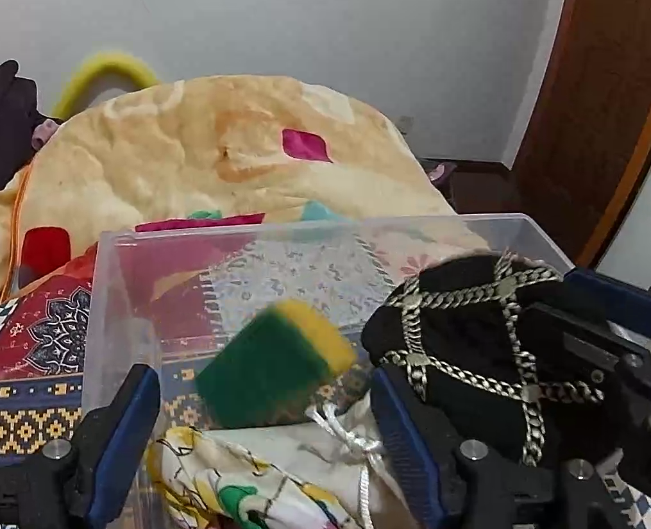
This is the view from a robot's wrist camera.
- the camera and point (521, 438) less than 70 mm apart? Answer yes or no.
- no
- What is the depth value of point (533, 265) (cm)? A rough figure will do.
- around 17 cm
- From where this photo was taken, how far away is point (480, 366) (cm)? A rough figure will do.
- around 14 cm
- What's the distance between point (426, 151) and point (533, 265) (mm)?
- around 1967 mm
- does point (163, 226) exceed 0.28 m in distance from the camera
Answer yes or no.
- yes
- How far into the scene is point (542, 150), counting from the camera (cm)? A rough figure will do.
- around 198 cm
